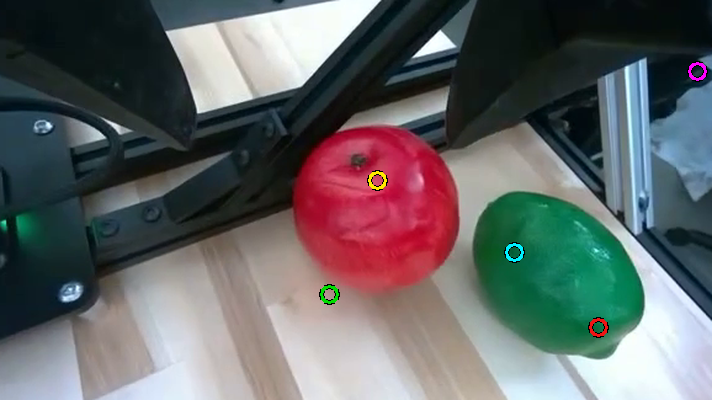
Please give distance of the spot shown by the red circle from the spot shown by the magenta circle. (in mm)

Estimated: 351 mm.

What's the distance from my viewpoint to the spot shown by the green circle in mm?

Approximately 216 mm.

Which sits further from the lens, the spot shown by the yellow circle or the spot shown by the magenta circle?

The spot shown by the magenta circle, I'd say.

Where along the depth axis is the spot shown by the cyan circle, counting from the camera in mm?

Approximately 184 mm.

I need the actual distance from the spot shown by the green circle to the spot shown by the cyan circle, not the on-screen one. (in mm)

I'd say 97 mm.

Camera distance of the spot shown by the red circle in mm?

Estimated at 171 mm.

